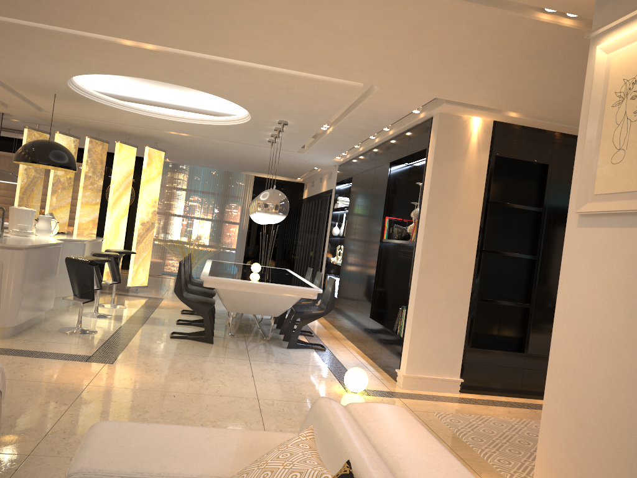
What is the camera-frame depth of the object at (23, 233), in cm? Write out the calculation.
Opposite edges: (8, 232), (34, 235)
True size across the line of sight ≈ 30.1 cm
Apparent size = √((34 − 8)² + (235 − 232)²) = 26 px
Focal length ≈ 550 px
Depth = focal length × true size ÷ apparent size = 550 × 30.1 ÷ 26 = 636.7 cm
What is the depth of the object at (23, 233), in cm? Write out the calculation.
Opposite edges: (8, 231), (34, 234)
True size across the line of sight ≈ 30.1 cm
Apparent size = √((34 − 8)² + (234 − 231)²) = 26 px
Depth = focal length × true size ÷ apparent size = 550 × 30.1 ÷ 26 = 636.7 cm
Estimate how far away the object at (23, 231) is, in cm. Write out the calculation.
Opposite edges: (10, 230), (34, 232)
True size across the line of sight ≈ 27.9 cm
Apparent size = √((34 − 10)² + (232 − 230)²) = 24 px
Depth = focal length × true size ÷ apparent size = 550 × 27.9 ÷ 24 = 639.4 cm
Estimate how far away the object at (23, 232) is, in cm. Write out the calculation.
Opposite edges: (9, 231), (35, 234)
True size across the line of sight ≈ 30.1 cm
Apparent size = √((35 − 9)² + (234 − 231)²) = 26 px
Depth = focal length × true size ÷ apparent size = 550 × 30.1 ÷ 26 = 636.7 cm
